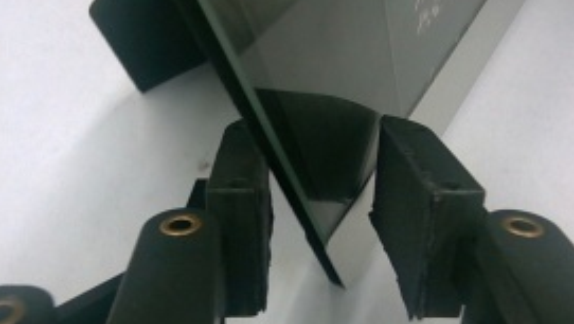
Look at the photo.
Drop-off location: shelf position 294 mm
What's the range from the camera to the spot at pixel (454, 248)? Roughly is fine. About 76mm
which is nearer, the spot at pixel (496, 47) or the spot at pixel (403, 68) The spot at pixel (403, 68)
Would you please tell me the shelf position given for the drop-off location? The drop-off shelf position is 294 mm.
how far away is the panel located at (344, 49) from the camera in this shot
Roughly is fine. About 82mm
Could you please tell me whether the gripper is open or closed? It is open.
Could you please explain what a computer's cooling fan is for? A cooling fan moves air through the computer to keep its parts from overheating.
which one closer to camera, the spot at pixel (570, 130) or the spot at pixel (111, 60)? The spot at pixel (570, 130)
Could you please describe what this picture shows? A dark, glossy, flat object with a pointed corner sits between two black gripper fingers, above a plain pale surface.
